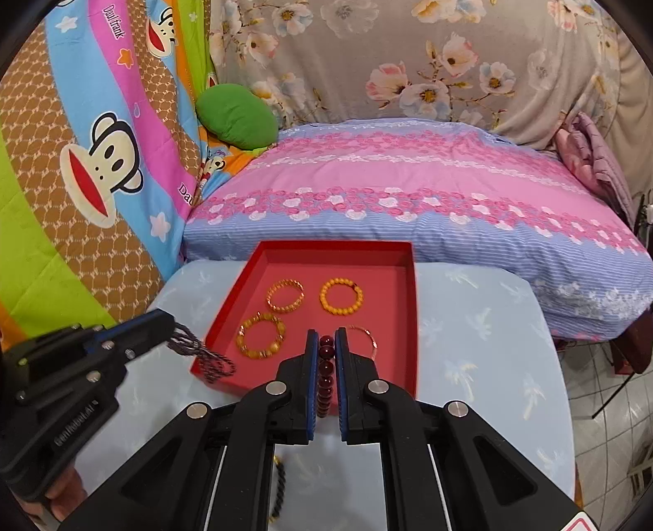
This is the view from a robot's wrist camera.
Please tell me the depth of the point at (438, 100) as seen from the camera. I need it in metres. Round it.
0.84
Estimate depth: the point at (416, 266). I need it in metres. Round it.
0.39
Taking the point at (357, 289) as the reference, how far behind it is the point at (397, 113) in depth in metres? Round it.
0.58
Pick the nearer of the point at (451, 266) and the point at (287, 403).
point at (287, 403)
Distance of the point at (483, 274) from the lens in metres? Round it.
0.35
